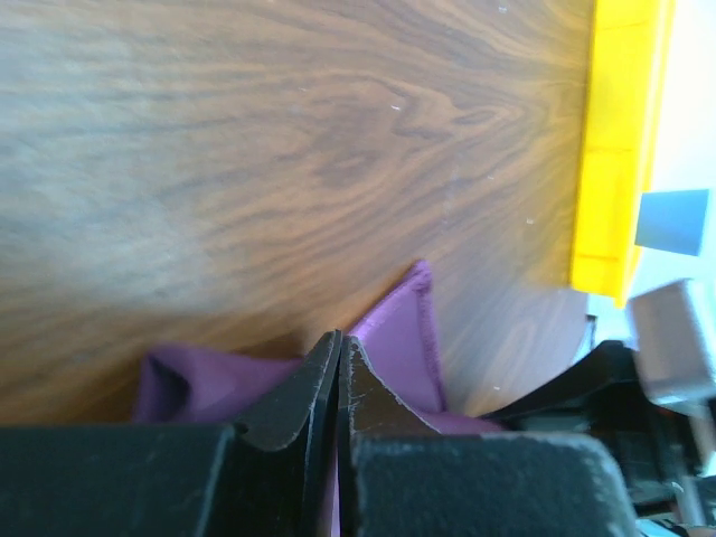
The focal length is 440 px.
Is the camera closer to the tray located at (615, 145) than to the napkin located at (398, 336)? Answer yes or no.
No.
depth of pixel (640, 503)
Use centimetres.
Pixel (640, 503) sits about 21.1 cm away.
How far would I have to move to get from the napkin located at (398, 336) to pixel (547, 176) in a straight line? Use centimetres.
Around 26.3 cm, point to point.
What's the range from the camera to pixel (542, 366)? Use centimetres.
That's 48.2 cm.
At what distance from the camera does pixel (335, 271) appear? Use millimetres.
Somewhere near 164 mm.
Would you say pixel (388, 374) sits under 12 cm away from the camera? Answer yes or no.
No.
